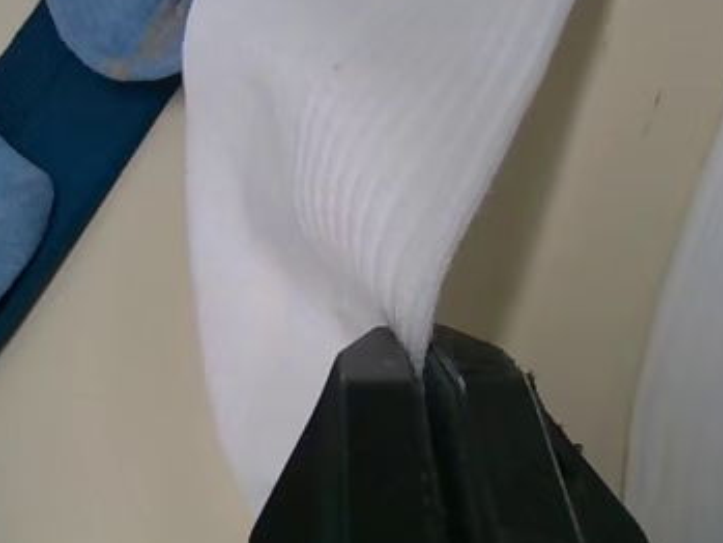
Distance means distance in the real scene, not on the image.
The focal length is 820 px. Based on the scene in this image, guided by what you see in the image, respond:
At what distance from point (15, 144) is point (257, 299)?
0.127 m

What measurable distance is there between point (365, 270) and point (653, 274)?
5.6cm

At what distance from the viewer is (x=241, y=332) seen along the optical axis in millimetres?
130

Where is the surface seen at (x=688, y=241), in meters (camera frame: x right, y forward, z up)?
(0.053, 0.134, 0.005)

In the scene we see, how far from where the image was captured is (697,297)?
129 millimetres

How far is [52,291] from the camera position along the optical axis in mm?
194

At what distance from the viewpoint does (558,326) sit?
136mm

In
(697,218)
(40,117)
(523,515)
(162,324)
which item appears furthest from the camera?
(40,117)

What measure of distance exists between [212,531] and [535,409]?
8.9 cm

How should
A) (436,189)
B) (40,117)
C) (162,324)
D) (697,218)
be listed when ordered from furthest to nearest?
(40,117), (162,324), (697,218), (436,189)

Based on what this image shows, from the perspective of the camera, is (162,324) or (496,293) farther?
(162,324)

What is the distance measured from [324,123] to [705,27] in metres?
0.079

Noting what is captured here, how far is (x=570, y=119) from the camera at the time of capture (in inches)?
6.09

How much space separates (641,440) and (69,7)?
194mm

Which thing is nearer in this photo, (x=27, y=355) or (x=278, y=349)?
(x=278, y=349)

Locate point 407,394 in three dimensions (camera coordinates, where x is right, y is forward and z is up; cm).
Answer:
(0.4, 7.5, -1.1)

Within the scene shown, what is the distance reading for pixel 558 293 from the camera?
0.455 ft

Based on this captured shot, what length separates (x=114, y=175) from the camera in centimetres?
20.3

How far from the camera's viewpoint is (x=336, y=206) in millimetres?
111

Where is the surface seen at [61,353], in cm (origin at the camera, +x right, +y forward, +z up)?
(-6.8, 18.2, -1.8)

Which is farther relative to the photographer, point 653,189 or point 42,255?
point 42,255

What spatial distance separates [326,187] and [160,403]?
0.235ft

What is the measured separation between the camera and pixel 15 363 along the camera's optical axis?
186 millimetres
